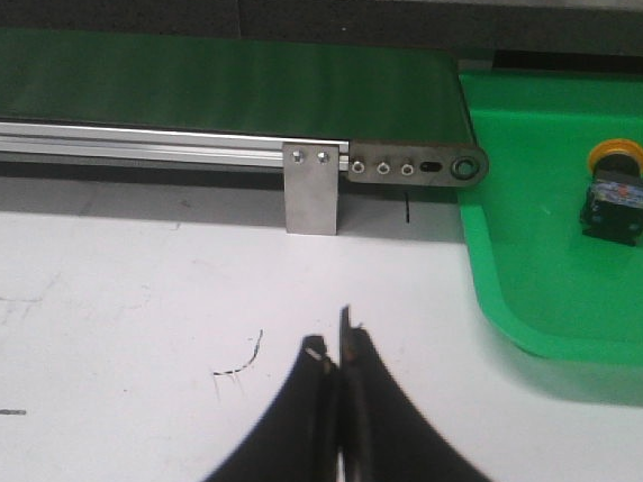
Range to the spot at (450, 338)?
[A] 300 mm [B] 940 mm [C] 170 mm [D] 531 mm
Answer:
A
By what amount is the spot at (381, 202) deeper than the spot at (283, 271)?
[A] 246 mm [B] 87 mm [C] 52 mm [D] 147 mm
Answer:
C
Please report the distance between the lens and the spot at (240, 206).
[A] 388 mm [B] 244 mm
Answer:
A
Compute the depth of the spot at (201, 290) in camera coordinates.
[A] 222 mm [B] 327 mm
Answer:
B
